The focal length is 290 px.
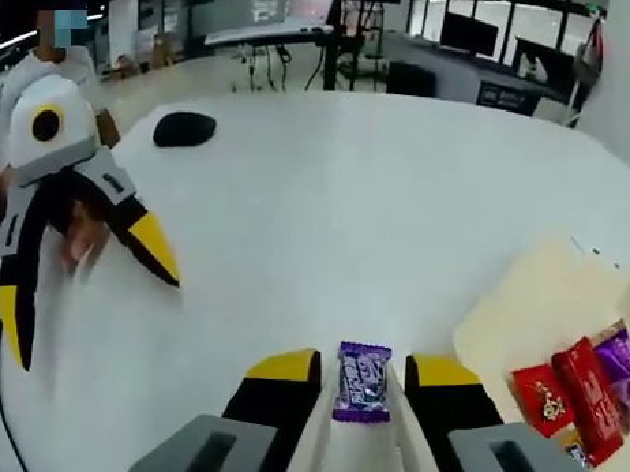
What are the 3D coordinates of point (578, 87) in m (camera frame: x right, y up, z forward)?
(2.133, 1.236, 1.384)

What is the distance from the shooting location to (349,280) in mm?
186

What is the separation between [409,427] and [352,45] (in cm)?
407.0

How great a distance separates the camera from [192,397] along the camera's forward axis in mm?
125

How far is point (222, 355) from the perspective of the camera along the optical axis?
0.145 meters

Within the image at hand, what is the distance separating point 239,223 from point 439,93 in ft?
8.040

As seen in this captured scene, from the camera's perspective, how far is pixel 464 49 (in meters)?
2.055

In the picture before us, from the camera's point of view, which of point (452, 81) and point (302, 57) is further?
point (302, 57)

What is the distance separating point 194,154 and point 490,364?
0.352 metres

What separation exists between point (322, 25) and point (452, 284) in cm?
55.8

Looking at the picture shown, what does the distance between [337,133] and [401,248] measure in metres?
0.216

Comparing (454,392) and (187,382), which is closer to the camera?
(454,392)

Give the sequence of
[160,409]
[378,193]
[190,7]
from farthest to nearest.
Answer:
[190,7], [378,193], [160,409]

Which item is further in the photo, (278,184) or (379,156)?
(379,156)

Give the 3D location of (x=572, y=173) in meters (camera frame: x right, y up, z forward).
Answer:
(0.420, 0.101, 0.328)

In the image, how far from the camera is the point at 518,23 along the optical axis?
2.346m

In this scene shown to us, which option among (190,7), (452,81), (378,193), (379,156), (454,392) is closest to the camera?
(454,392)

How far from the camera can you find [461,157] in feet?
1.075

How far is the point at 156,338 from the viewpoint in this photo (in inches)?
5.85

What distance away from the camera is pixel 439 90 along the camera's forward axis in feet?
6.713

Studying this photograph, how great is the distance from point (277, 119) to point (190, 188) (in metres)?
0.196

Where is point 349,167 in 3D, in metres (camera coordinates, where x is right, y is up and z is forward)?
(0.036, 0.072, 0.294)

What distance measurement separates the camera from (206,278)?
18.4 centimetres
